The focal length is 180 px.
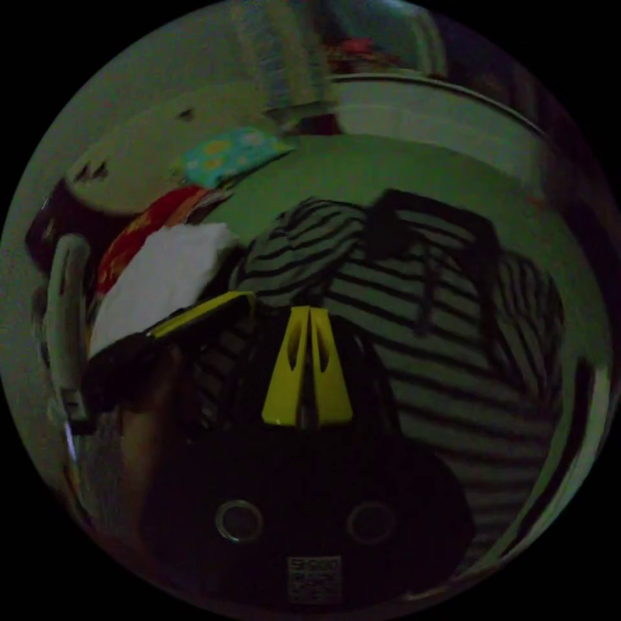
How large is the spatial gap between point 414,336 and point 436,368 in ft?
0.166

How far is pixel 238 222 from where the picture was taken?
0.455 m

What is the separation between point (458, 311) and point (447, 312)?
0.78 inches

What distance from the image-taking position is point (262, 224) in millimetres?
417

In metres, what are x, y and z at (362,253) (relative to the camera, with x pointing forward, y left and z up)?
(0.278, -0.081, 0.099)

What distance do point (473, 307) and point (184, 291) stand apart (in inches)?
18.32

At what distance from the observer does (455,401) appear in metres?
0.167

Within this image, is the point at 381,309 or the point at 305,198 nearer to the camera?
the point at 381,309

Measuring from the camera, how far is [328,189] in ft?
1.480

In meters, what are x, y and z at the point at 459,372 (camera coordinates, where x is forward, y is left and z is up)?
(0.181, -0.187, -0.073)

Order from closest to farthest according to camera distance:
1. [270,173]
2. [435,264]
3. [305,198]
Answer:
[435,264]
[305,198]
[270,173]

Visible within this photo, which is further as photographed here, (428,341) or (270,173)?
(270,173)

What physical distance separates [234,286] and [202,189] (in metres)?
0.637

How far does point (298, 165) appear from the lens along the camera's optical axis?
61.4 centimetres

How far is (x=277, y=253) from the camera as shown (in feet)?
0.912

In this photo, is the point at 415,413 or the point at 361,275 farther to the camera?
the point at 361,275

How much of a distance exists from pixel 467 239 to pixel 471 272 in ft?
0.276

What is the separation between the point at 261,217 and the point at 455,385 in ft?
1.752

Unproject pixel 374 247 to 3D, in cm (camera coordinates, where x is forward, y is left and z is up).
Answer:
(27.1, -10.0, 10.8)

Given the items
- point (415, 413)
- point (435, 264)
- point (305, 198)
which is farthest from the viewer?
point (305, 198)

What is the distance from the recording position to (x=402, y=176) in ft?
1.448

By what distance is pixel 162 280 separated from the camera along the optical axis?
0.280 m

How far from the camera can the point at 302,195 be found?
0.457 m
